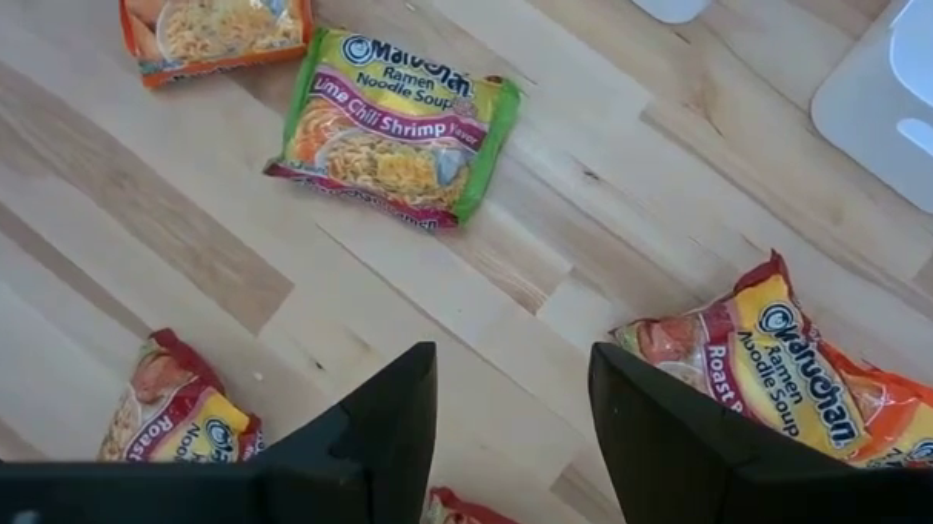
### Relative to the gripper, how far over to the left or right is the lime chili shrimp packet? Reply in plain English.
The lateral move that lines the hand up with the lime chili shrimp packet is 59 mm to the left.

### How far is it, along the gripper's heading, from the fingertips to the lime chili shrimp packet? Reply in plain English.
Measured along the approach axis, the fingertips are short of the lime chili shrimp packet by 243 mm.

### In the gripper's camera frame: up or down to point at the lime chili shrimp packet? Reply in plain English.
In this camera frame, the fingers aim at the lime chili shrimp packet once they move up.

